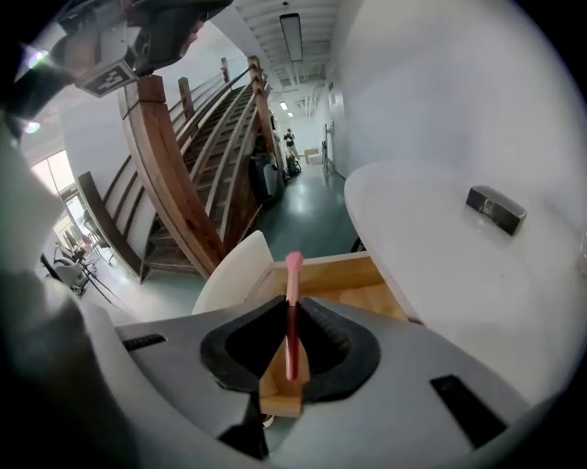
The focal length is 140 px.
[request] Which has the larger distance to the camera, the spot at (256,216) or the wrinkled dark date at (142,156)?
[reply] no wrinkled dark date in view
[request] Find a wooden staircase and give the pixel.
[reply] (174,174)
